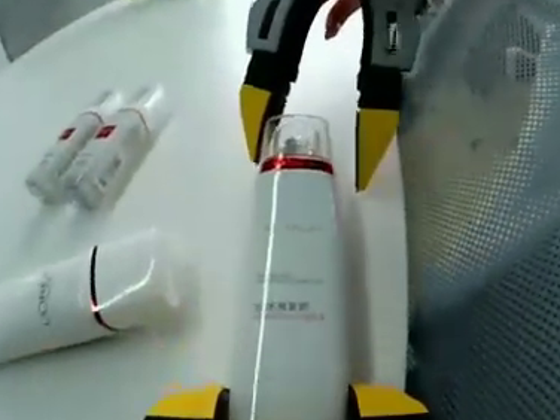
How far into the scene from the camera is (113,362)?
124 millimetres

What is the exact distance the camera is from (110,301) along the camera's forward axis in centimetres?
11.8

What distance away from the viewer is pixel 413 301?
142 mm

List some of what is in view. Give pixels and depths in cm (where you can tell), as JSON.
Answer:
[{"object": "white tube", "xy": [69, 306], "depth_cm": 11.6}, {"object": "tall white bottle", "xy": [285, 320], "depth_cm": 10.0}, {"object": "table", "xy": [24, 395]}]

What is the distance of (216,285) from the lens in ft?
0.49

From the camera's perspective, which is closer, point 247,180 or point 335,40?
point 247,180

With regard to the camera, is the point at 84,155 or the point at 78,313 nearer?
the point at 78,313

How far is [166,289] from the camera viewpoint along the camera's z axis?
0.13 m

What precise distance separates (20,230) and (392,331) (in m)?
0.27

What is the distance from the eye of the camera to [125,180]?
0.21 metres

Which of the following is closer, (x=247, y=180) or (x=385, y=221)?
(x=385, y=221)

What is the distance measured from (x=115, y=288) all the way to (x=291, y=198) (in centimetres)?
8.6

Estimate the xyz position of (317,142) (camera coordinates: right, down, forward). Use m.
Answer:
(0.019, -0.035, 0.160)

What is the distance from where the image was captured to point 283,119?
17.1 cm

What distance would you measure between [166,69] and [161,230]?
0.25 m

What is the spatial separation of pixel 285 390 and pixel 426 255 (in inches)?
4.03

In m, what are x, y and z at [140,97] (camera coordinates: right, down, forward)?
(-0.115, -0.097, 0.236)

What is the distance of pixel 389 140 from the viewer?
0.506ft
